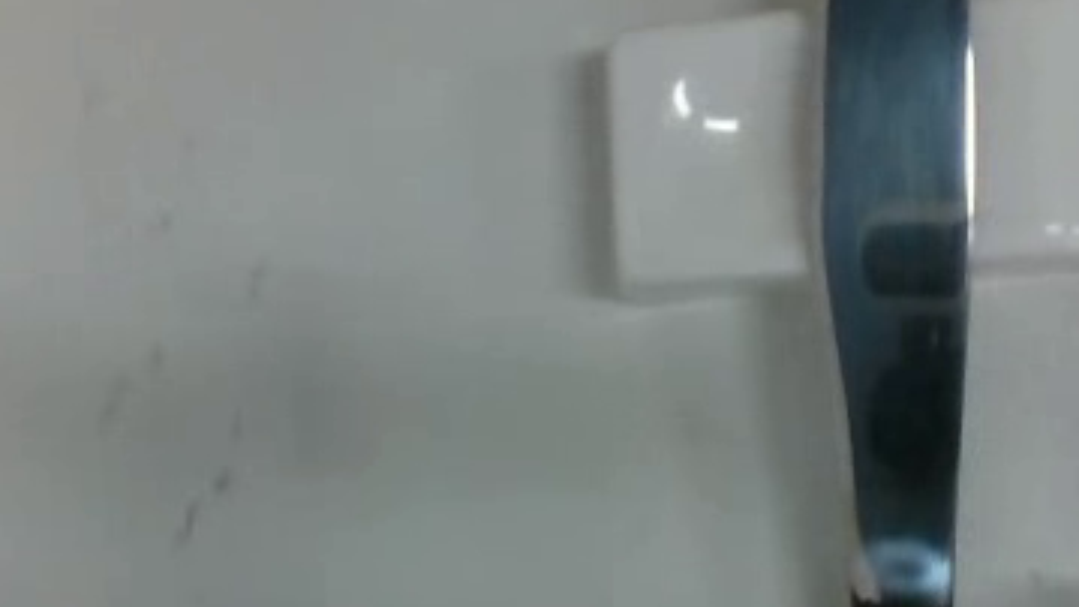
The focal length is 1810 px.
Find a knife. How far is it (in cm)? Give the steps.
Location: (897, 344)
Edge pixels: (837, 353), (966, 353)
Span in the image = 966 - 837 = 129 px
Actual span: about 1.4 cm
Depth = focal length * actual span / span in the image = 1810 * 1.4 / 129 = 19.6 cm
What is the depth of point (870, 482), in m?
0.212
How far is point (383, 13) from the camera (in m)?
0.239
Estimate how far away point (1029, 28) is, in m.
0.204
